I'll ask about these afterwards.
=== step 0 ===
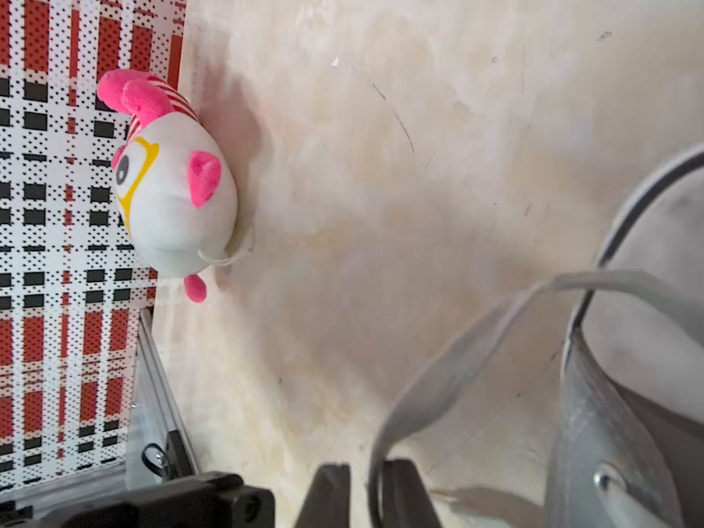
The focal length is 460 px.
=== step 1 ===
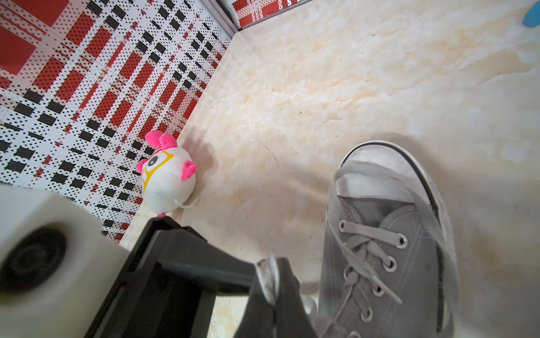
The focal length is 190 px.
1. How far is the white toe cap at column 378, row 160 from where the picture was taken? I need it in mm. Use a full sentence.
From the lens, the white toe cap at column 378, row 160 is about 156 millimetres away.
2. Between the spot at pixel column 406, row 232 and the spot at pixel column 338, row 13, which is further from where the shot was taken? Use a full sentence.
In this photo, of the spot at pixel column 338, row 13 and the spot at pixel column 406, row 232, the more distant one is the spot at pixel column 338, row 13.
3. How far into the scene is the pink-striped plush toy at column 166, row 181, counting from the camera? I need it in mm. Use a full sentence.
The pink-striped plush toy at column 166, row 181 is at a depth of 335 millimetres.
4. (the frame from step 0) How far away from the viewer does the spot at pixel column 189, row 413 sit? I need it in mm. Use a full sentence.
The depth of the spot at pixel column 189, row 413 is 499 millimetres.
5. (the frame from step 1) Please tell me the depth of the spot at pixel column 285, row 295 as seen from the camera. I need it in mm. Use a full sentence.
The spot at pixel column 285, row 295 appears at a camera distance of 72 millimetres.
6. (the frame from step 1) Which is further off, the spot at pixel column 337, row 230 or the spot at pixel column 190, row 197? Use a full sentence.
Of the spot at pixel column 337, row 230 and the spot at pixel column 190, row 197, the one farther from the camera is the spot at pixel column 190, row 197.
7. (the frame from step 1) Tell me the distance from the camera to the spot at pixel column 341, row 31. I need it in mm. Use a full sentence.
The camera is separated from the spot at pixel column 341, row 31 by 310 millimetres.
